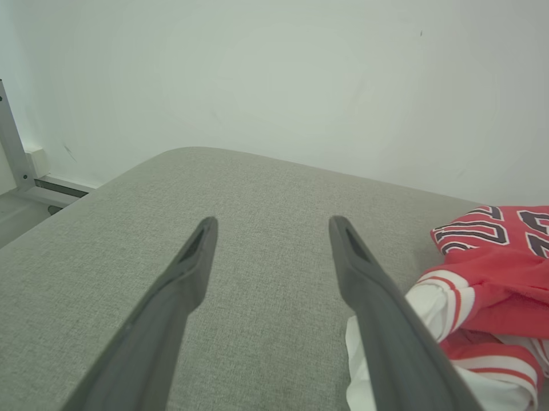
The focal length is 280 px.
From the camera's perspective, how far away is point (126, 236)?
0.282 metres

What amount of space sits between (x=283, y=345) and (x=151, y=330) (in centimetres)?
16.0

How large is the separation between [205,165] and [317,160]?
311mm

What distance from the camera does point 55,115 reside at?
29.90 inches

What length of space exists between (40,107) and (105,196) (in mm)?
668

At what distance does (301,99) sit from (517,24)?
0.415 metres

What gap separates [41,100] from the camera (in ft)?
2.457

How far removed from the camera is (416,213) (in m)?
0.379

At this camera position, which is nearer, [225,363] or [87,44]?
[225,363]

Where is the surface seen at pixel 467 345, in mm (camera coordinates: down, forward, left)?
(102, 191, -140)

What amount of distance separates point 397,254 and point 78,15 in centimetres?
85.4

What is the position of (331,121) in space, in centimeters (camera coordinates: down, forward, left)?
(-18.8, 62.6, -13.0)

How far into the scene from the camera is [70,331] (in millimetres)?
191

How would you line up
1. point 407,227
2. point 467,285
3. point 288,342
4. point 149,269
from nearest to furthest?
point 467,285, point 288,342, point 149,269, point 407,227

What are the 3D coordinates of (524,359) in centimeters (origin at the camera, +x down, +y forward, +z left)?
(10.2, 17.0, -16.5)

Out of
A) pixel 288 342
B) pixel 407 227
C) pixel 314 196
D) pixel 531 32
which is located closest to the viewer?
pixel 288 342

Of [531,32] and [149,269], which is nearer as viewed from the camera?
[149,269]

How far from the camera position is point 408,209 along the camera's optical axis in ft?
1.265

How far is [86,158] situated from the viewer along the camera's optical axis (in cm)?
80.0

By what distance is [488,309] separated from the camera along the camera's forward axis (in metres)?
0.185

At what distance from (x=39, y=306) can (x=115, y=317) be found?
65mm

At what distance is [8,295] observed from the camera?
209mm

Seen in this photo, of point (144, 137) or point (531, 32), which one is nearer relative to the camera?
point (531, 32)
